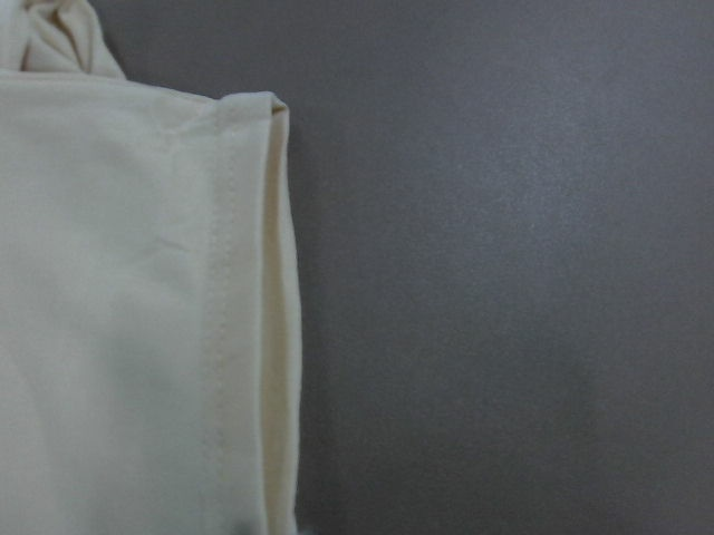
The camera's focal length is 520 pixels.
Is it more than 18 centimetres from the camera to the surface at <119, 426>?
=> no
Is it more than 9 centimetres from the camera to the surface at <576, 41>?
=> yes
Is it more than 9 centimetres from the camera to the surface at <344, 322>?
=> yes
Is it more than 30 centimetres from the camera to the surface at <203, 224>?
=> no
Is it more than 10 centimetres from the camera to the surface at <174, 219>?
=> yes
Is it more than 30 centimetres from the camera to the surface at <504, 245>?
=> no
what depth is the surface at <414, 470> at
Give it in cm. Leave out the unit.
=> 15.9
